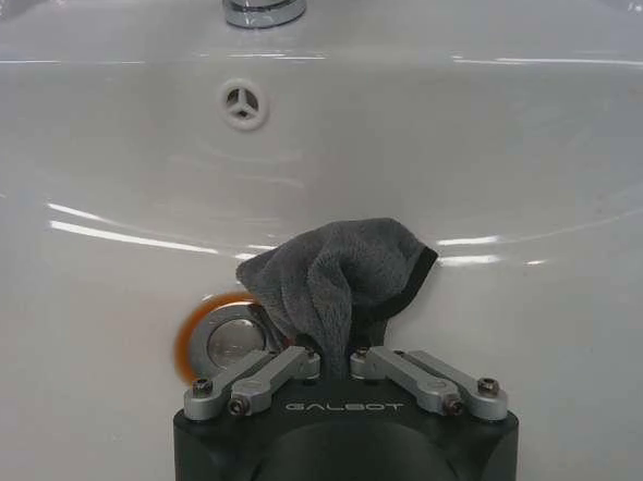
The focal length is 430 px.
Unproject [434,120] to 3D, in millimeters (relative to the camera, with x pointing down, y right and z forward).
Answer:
(-64, 59, 227)

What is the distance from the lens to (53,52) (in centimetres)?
24.5

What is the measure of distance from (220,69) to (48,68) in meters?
0.108

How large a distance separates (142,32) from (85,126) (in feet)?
0.224

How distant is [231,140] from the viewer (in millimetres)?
253

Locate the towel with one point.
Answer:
[336, 276]

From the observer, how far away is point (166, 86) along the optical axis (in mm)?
243

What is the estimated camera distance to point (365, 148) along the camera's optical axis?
0.791 feet

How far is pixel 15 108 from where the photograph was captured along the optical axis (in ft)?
0.854

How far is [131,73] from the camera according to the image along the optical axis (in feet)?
0.794

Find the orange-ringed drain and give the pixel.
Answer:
(221, 334)

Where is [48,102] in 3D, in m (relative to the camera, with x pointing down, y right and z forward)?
(-0.085, -0.169, 0.256)

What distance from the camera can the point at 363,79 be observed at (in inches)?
8.81

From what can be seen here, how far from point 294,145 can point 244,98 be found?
38mm

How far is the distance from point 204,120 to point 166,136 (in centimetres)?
2.9

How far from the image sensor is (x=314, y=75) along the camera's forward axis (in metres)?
0.227
